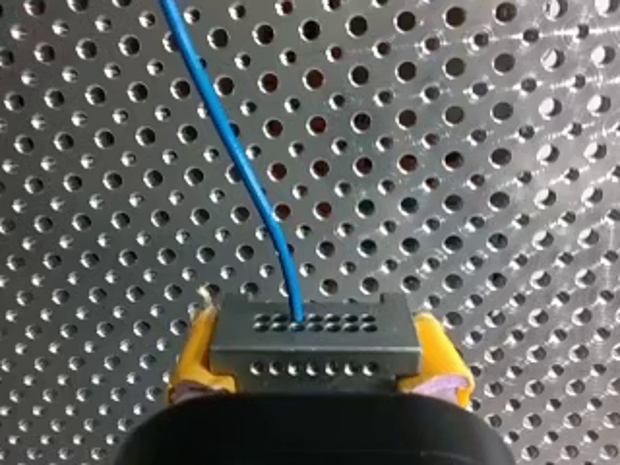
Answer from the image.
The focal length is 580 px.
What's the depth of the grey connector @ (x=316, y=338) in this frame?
~11.4 cm
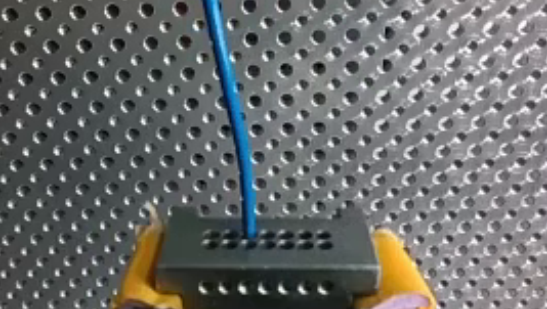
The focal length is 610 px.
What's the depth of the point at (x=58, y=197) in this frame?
~41.9 cm
